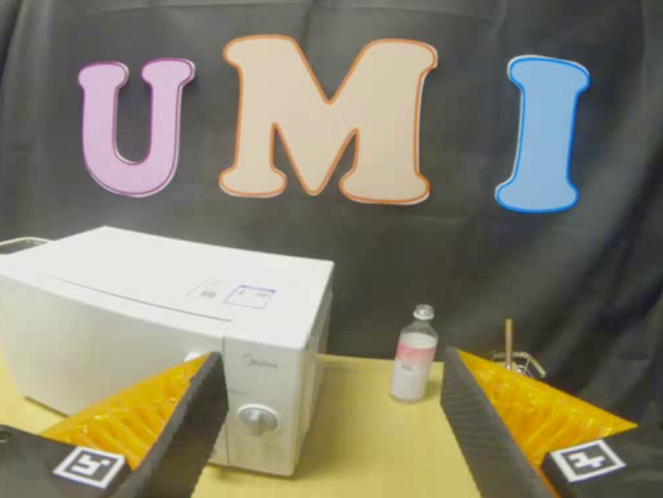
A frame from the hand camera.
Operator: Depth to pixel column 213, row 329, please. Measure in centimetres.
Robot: The depth is 38.2 centimetres.
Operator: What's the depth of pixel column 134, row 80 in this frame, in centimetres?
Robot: Looks like 67.1 centimetres.
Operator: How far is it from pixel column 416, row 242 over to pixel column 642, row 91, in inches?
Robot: Around 21.1 inches.
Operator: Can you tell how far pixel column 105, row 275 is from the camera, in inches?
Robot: That's 18.1 inches.
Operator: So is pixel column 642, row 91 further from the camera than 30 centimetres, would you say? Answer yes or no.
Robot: Yes.
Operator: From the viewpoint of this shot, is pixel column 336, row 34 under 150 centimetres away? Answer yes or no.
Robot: Yes.
